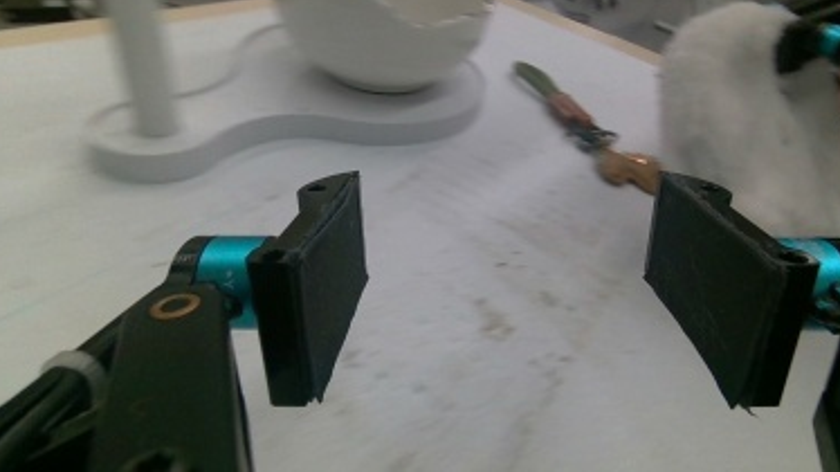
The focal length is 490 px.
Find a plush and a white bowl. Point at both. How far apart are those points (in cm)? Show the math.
Plush: pixel (751, 120), depth ≈ 22.2 cm
White bowl: pixel (367, 3), depth ≈ 25.1 cm
Difference in the image plane ≈ 19.3 cm
Depth difference = 25.1 - 22.2 = 2.9 cm
Total distance = √(difference in the image plane² + depth difference²) = √(19.3² + 2.9²) = 19.5 cm
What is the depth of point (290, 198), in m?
0.238
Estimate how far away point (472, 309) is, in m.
0.205
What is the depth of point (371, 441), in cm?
15.4
